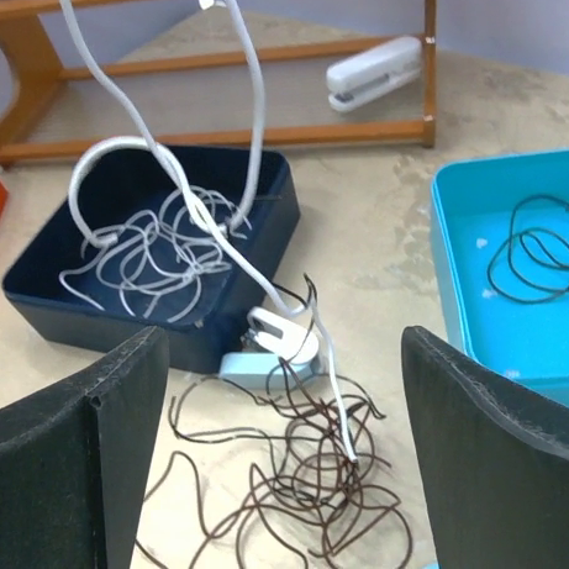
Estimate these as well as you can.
If the robot turned its wrist camera as little as possible so that the white stapler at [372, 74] just slipped out of view, would it turn left or right?
A) right
B) left
=> B) left
To drag the white stapler toward the middle of the image, which side of it do you hold, right or left?
A) right
B) left
=> B) left
